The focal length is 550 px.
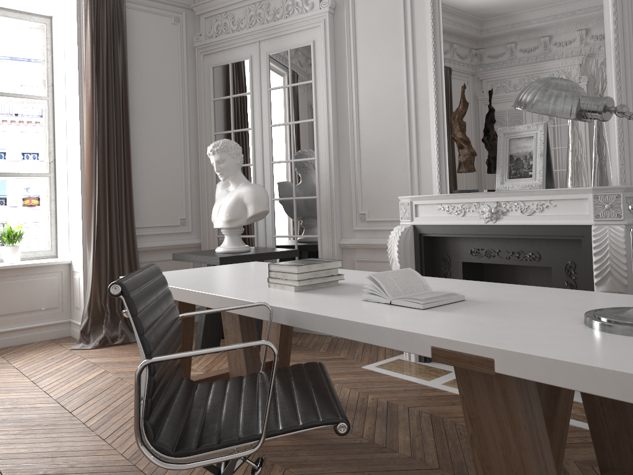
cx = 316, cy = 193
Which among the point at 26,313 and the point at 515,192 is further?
the point at 26,313

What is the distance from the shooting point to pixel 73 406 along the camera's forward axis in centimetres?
312

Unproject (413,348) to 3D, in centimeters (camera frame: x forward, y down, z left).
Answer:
(145, 41, -26)

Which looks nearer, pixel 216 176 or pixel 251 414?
pixel 251 414

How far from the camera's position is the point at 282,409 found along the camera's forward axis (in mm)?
1475

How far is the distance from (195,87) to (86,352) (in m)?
2.69

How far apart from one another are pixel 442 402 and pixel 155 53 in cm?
405

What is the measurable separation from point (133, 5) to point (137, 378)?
15.2ft

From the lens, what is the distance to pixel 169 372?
159 cm

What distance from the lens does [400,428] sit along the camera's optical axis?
2.65m

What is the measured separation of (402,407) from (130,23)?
4143 mm

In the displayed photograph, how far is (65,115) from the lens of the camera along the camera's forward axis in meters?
5.03

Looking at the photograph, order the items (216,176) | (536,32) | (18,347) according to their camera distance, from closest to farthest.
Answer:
(536,32), (18,347), (216,176)

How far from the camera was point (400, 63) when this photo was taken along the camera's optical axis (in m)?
4.31

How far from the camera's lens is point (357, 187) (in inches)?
178

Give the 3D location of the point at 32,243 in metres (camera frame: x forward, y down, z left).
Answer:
(7.63, 0.70, 3.97)

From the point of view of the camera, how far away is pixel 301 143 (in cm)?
477

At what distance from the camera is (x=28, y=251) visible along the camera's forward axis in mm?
5056

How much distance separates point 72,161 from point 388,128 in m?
2.83

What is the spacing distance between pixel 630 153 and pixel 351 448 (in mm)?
2207

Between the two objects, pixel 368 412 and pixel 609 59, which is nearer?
pixel 368 412

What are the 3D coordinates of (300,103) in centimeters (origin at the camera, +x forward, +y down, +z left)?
(478, -78, 14)

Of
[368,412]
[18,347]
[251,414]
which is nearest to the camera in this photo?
[251,414]
